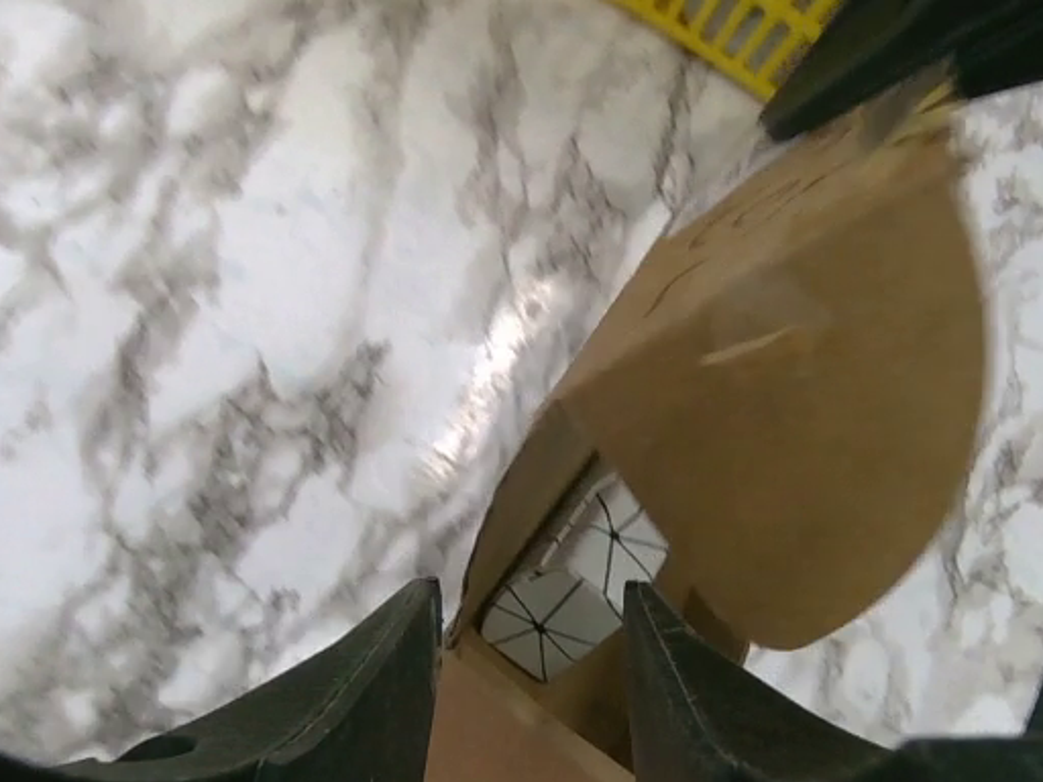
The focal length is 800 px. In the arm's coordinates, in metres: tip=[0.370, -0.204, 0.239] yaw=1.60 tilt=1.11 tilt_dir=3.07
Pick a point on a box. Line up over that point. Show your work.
Box: pixel (758, 426)
Going straight down, the gripper lands at: (478, 635)
Offset right in the picture ≈ 0.029 m
Offset up in the picture ≈ 0.022 m
Picture right, in the arm's axes = (cos(yaw), sin(yaw)) = (cos(1.60), sin(1.60)) = (-0.029, 1.000)
Picture up, in the arm's axes = (-sin(yaw), cos(yaw)) = (-1.000, -0.029)
Move = offset right × picture right + offset up × picture up = 0.029 × (-0.029, 1.000) + 0.022 × (-1.000, -0.029) = (-0.023, 0.028) m
New position = tip + move = (0.370, -0.204) + (-0.023, 0.028) = (0.347, -0.176) m
Distance to move = √((-0.023)² + 0.028²) = 0.036 m
Lined up before the move (within 0.02 m)? 0.036 ≥ 0.02, so no
